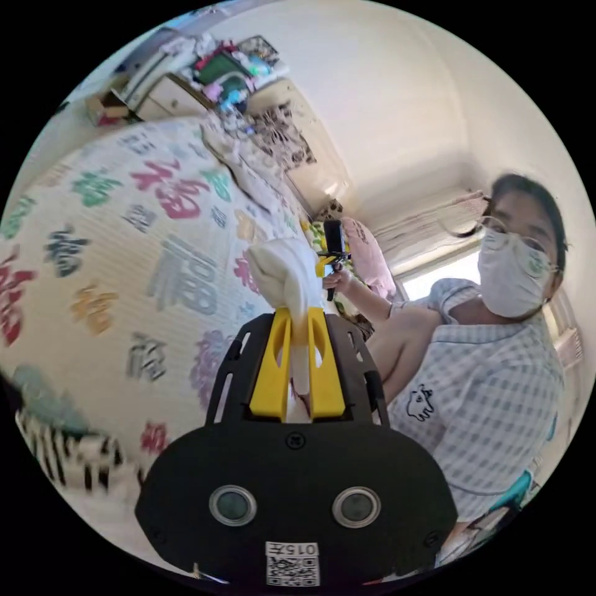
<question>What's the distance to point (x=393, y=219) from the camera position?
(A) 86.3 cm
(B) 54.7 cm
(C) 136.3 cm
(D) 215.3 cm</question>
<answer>D</answer>
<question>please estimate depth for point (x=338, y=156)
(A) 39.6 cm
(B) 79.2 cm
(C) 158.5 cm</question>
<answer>C</answer>
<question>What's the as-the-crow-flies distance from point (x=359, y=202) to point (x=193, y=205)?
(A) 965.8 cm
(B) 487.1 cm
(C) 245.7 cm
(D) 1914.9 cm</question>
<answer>C</answer>
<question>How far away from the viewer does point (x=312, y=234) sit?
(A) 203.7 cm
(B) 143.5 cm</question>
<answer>B</answer>
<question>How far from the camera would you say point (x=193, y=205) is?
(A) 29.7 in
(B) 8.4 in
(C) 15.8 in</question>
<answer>C</answer>
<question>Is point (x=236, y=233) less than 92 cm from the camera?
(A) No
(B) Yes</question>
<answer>B</answer>
